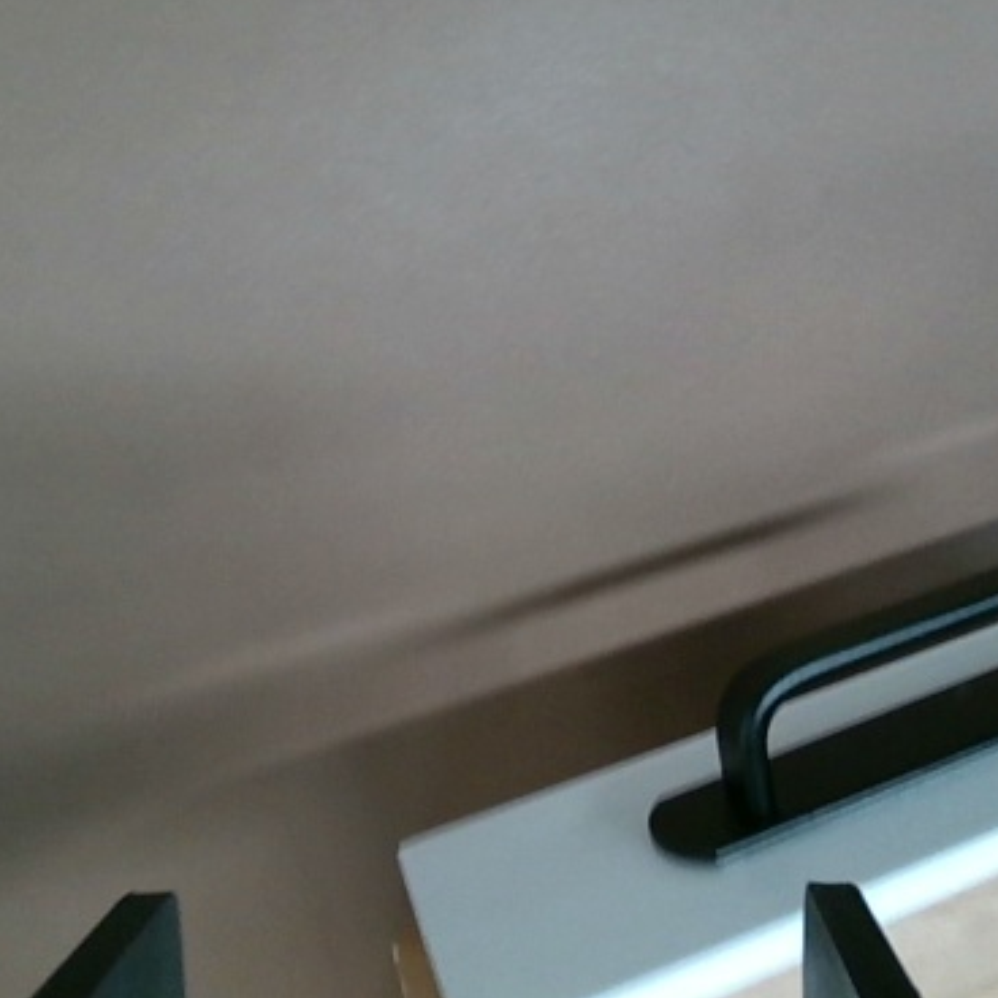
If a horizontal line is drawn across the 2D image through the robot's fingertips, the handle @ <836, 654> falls above it.
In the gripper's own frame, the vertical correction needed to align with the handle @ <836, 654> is 2 cm up.
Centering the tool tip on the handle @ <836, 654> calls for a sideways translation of 7 cm right.
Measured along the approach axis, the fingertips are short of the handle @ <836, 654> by 8 cm.
